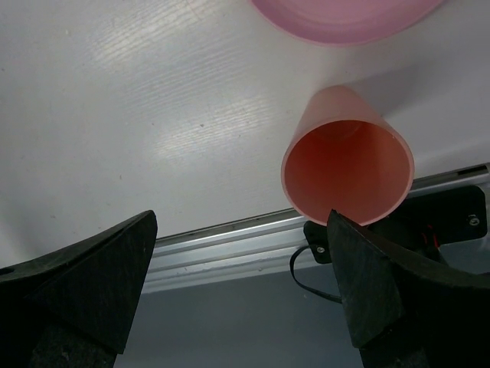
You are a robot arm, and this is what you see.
how far forward must the claw go to be level with the pink plate at (327, 22)
Report lengths in centimetres. Format: JSON
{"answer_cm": 19.5}
How deep is the cup at (347, 164) relative to the fingertips, in the gripper's pointing direction? Report lengths in centimetres. Format: JSON
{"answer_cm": 11.2}
Hey, is the hand aimed at the cup at (347, 164) to within about 5 centimeters? Format: JSON
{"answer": false}
Sideways distance, fingertips to the pink plate at (327, 22)? Report lengths in centimetres. Format: JSON Positive means left.
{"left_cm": -7.1}
